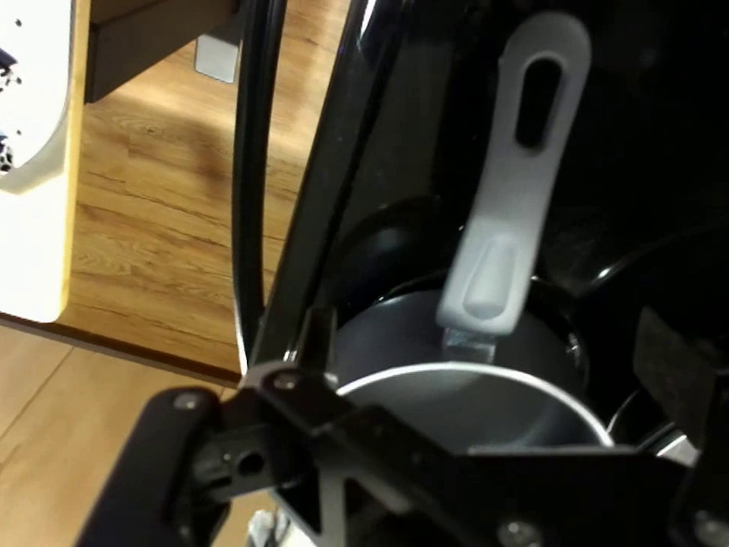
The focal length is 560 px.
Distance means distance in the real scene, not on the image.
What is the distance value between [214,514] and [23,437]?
4.607 ft

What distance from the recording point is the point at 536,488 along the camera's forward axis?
0.284 feet

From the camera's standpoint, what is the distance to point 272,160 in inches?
50.89

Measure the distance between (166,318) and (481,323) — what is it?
147.0 cm

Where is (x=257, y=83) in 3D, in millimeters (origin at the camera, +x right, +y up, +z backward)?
(-69, 123, -364)

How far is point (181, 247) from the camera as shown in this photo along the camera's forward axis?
4.758ft

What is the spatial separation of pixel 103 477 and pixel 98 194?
656mm

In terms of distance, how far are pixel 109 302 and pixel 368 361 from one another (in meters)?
1.460

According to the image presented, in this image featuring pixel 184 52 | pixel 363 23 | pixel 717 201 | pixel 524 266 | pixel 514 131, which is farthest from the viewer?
pixel 184 52

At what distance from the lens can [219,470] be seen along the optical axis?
0.366ft

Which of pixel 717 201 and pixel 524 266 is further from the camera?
pixel 717 201

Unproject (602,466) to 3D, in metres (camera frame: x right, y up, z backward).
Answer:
(0.040, -0.032, -0.092)

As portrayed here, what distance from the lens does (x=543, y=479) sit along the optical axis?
0.292 ft

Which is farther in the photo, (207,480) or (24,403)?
(24,403)

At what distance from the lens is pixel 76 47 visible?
0.395 m

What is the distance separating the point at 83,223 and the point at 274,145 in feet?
1.802

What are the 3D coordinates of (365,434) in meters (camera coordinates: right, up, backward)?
(0.000, -0.026, -0.091)

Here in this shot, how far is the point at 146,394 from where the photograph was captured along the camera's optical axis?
1482 millimetres

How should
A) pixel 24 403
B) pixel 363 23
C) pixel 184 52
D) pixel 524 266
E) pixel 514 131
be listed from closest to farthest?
pixel 514 131 < pixel 524 266 < pixel 363 23 < pixel 184 52 < pixel 24 403

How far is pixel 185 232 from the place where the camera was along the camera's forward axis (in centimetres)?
142.2

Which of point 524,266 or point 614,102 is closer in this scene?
point 524,266

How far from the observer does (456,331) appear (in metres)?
0.270

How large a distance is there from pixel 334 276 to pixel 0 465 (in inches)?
47.12
